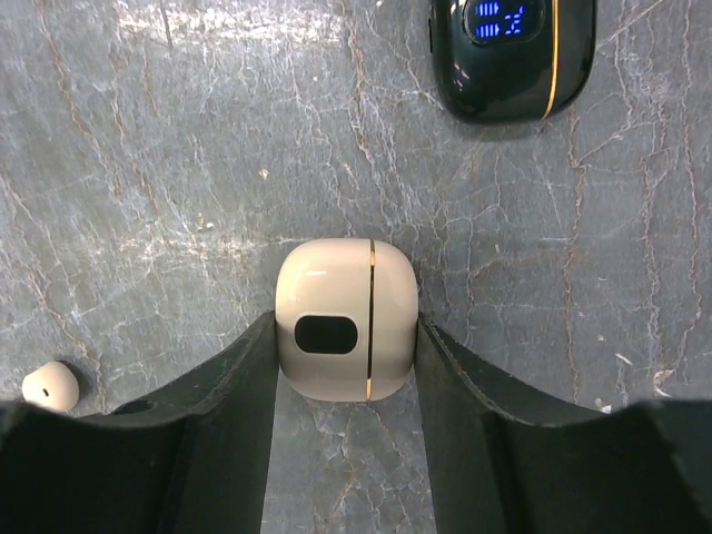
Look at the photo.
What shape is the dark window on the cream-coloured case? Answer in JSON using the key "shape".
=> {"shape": "rounded rectangle"}
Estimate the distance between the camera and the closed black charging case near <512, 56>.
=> Maybe 11.5 centimetres.
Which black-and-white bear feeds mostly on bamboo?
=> The giant panda
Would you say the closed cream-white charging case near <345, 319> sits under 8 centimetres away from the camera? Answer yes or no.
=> no
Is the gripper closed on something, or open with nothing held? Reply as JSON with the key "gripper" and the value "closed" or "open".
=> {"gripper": "closed"}
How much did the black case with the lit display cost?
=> Can't tell from the photo
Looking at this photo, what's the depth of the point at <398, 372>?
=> Somewhere near 13.5 centimetres.
